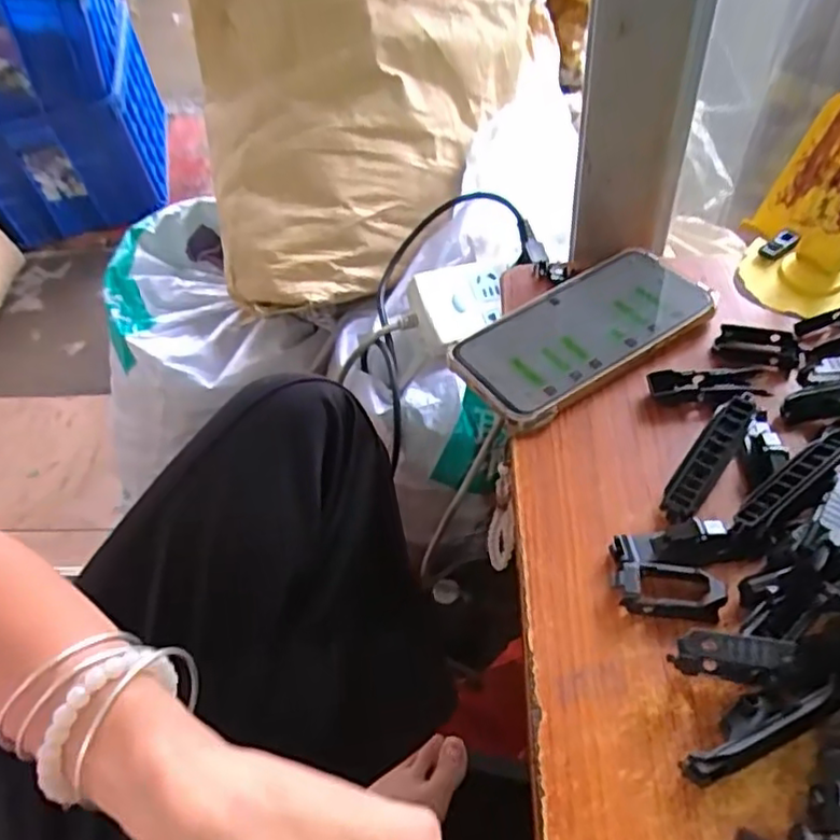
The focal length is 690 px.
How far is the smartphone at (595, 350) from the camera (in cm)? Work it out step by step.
Edges: (479, 395), (682, 275)
True size across the view: about 15.3 cm
Apparent size = sqrt((682 - 479)^2 + (395 - 275)^2) = 236 px
Depth = focal length * true size / apparent size = 690 * 15.3 / 236 = 44.7 cm
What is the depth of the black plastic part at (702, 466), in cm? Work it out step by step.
Edges: (750, 395), (667, 521)
True size across the view: about 7.9 cm
Apparent size = sqrt((750 - 667)^2 + (521 - 395)^2) = 151 px
Depth = focal length * true size / apparent size = 690 * 7.9 / 151 = 36.1 cm
